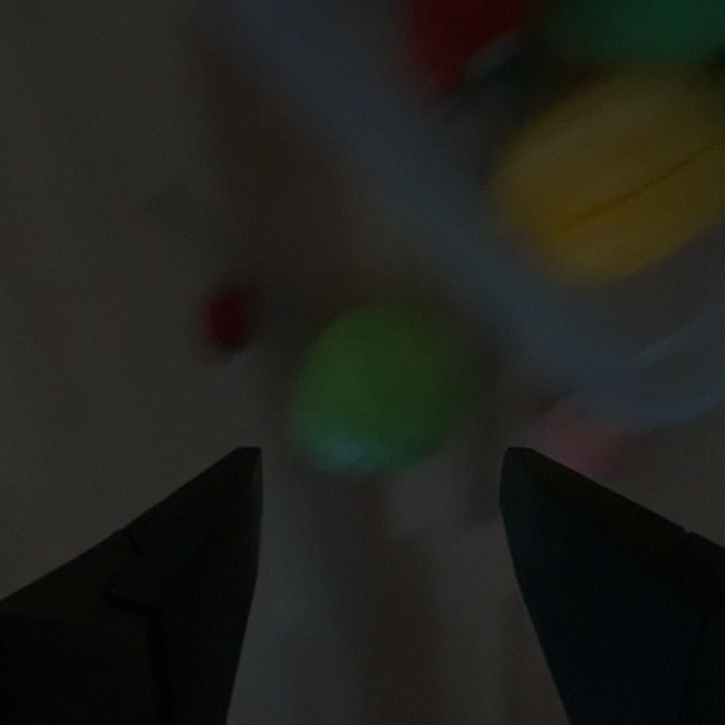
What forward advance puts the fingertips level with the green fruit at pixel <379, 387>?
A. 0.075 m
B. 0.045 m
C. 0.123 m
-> A
